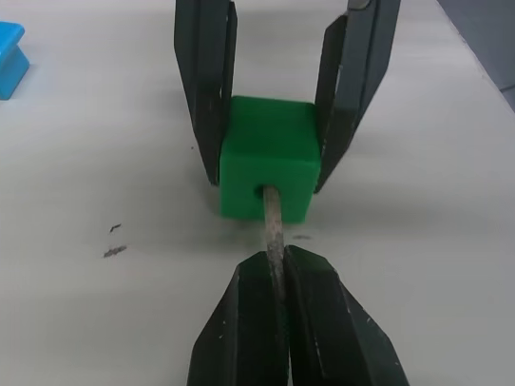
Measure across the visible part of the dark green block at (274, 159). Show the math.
Real size ≈ 2.8 cm
Edges: (221, 155), (320, 164)
Size in the image = √((320 − 221)² + (164 − 155)²) = 99 px
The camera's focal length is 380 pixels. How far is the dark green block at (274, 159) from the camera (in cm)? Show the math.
Distance = focal length × real size ÷ size in the image = 380 × 2.8 ÷ 99 = 10.7 cm
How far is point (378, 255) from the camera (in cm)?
12.1
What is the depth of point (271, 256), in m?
0.094
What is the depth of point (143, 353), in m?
0.104
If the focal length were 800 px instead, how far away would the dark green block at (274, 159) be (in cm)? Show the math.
Distance = focal length × real size ÷ size in the image = 800 × 2.8 ÷ 99 = 22.6 cm
